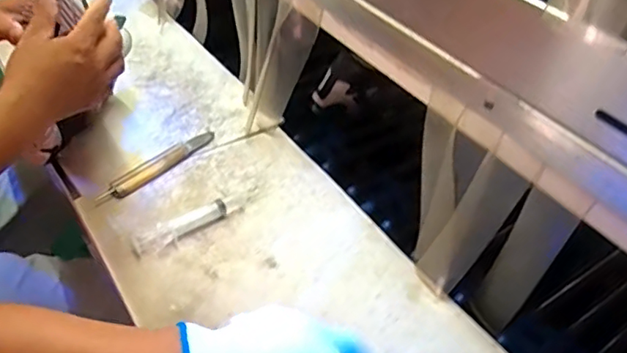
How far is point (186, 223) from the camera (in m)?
0.644
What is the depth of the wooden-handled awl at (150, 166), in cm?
73.4
